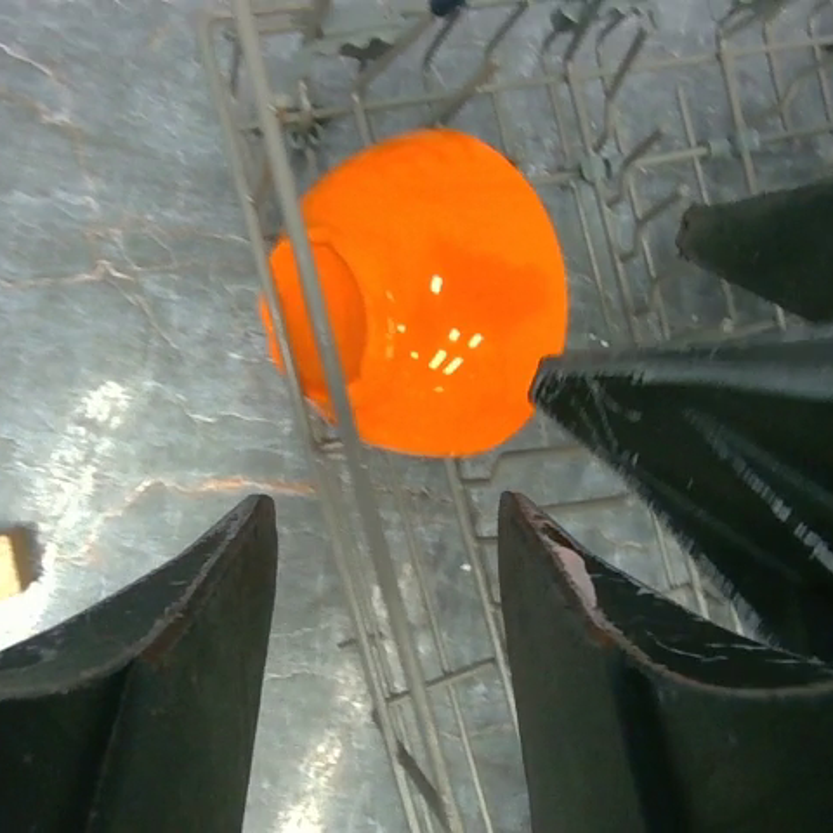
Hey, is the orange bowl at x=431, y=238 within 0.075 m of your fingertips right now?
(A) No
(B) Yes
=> A
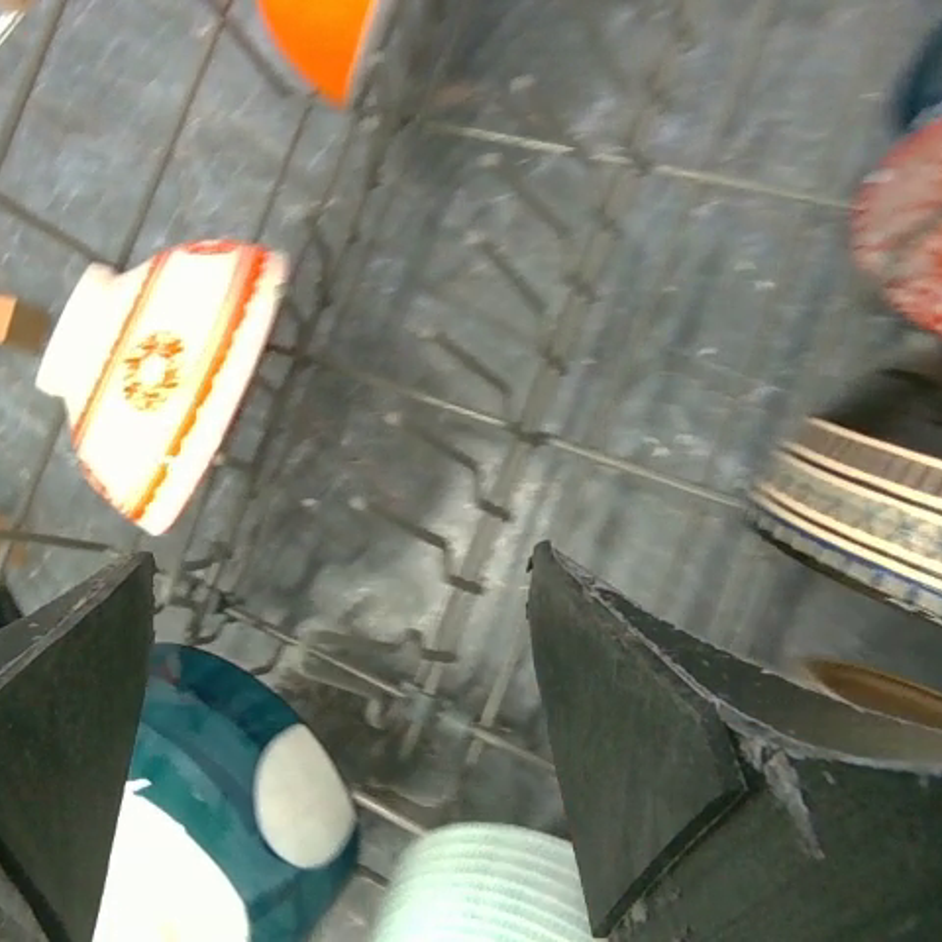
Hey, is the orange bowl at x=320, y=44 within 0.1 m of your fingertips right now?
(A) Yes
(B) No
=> B
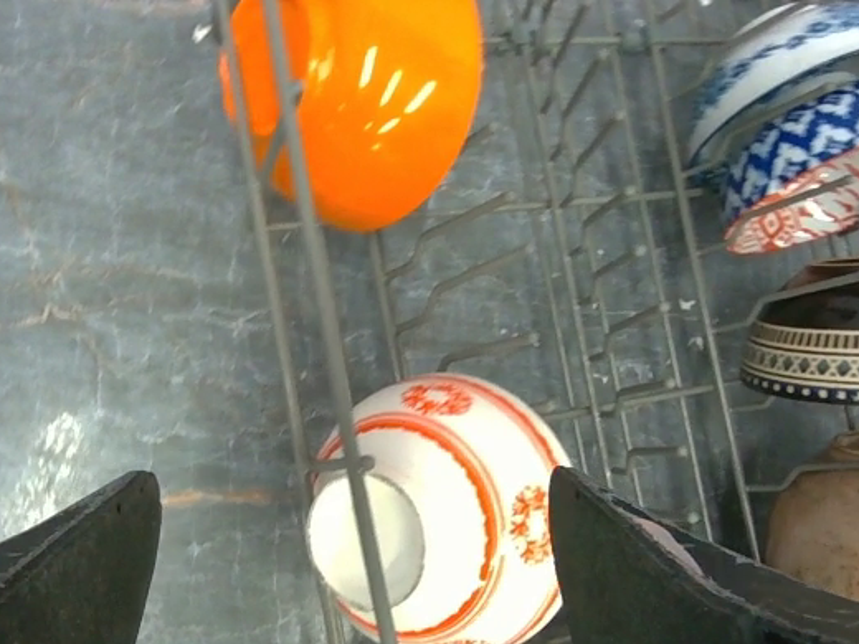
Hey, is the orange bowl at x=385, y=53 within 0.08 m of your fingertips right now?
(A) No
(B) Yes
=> A
